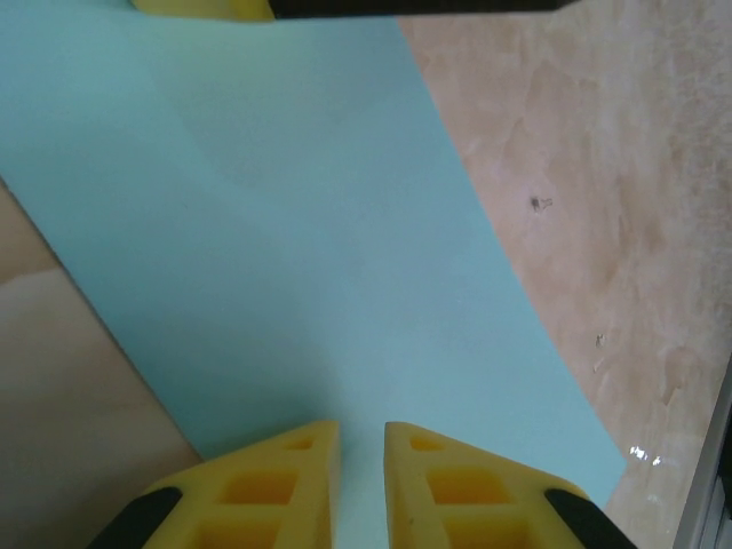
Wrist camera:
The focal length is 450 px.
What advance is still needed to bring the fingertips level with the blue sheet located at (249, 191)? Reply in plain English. Close to 1.8 cm.
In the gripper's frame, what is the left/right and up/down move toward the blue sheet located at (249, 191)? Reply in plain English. Just 2.2 cm left and 4.8 cm up.
